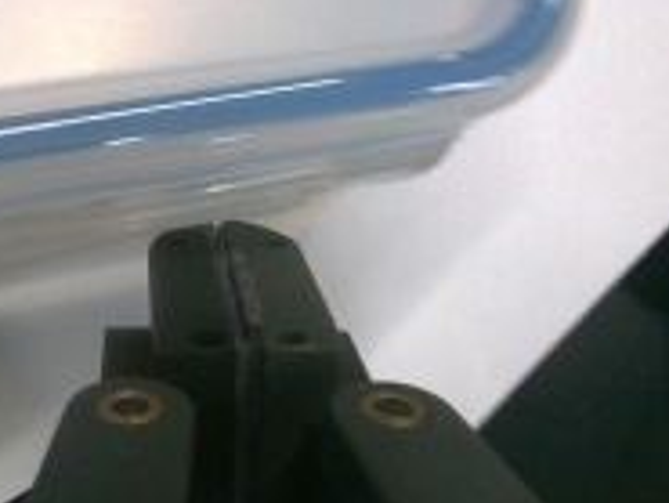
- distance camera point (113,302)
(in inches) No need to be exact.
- 5 inches
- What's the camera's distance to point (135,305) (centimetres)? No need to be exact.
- 13 centimetres
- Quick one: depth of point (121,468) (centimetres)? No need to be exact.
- 7 centimetres
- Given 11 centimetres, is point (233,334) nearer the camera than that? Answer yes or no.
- yes
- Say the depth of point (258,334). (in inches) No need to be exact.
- 4 inches
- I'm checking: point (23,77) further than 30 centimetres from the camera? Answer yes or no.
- no
